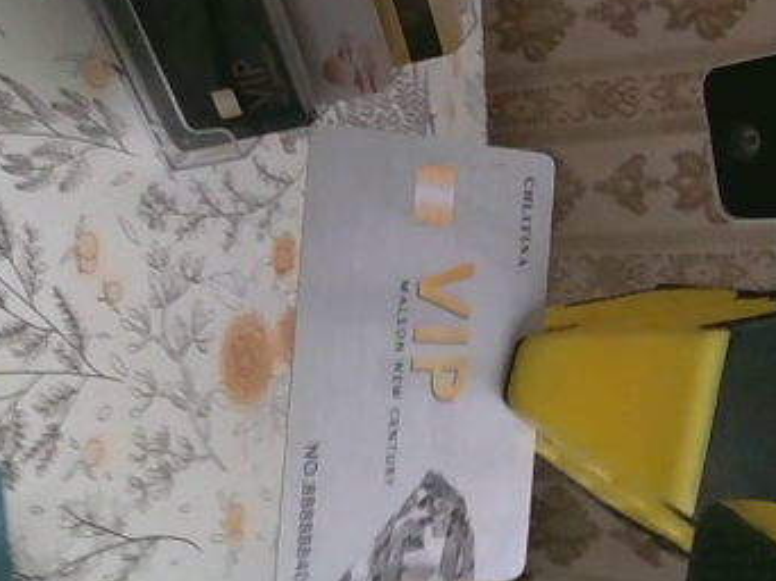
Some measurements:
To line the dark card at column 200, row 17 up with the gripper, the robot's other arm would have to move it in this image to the right.
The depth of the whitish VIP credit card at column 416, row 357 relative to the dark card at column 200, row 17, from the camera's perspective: closer.
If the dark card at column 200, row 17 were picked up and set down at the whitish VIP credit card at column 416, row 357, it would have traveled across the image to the right.
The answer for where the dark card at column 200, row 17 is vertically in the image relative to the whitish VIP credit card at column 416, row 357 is up.
